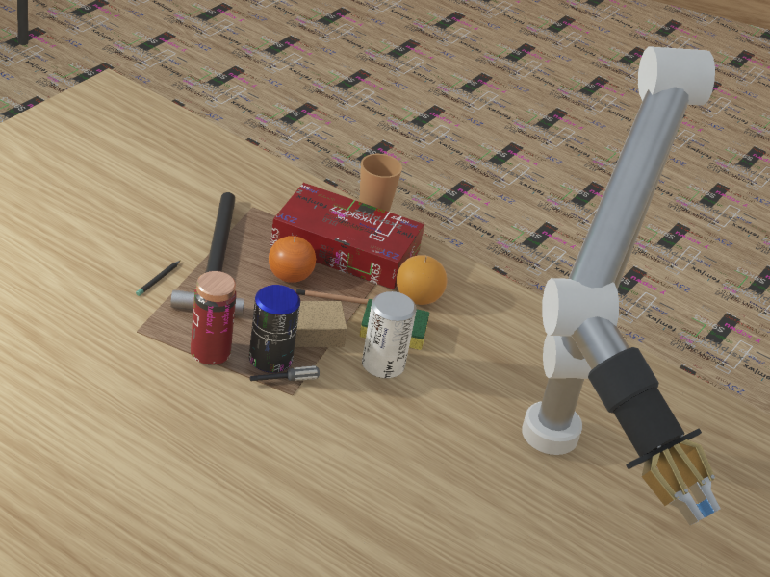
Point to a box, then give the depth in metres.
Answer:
(320, 324), 2.203 metres

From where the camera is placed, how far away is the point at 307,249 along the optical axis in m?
2.300

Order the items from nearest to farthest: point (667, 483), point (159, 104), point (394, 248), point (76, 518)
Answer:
point (667, 483) < point (76, 518) < point (394, 248) < point (159, 104)

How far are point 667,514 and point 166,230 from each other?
92.9cm

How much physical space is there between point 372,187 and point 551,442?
0.577 metres

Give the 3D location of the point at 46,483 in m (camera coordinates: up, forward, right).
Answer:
(-0.259, 1.938, -0.450)

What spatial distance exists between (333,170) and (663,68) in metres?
2.131

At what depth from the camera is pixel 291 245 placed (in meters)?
2.294

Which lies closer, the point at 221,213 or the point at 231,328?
the point at 231,328

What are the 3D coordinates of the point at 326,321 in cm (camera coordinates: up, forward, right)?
(-5.0, 221.0, -8.8)

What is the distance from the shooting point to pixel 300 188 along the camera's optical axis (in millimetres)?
2438

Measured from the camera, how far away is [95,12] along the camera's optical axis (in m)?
4.192

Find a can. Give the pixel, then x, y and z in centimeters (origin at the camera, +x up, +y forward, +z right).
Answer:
(274,328), at (-5.8, 210.1, -15.9)

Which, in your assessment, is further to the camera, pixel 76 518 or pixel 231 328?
pixel 231 328

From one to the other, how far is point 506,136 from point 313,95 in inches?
21.37

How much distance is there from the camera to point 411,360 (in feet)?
7.318

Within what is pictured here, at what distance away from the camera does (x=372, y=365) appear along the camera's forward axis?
2.175 m

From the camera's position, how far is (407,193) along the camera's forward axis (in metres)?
3.707

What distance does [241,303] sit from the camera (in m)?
2.236
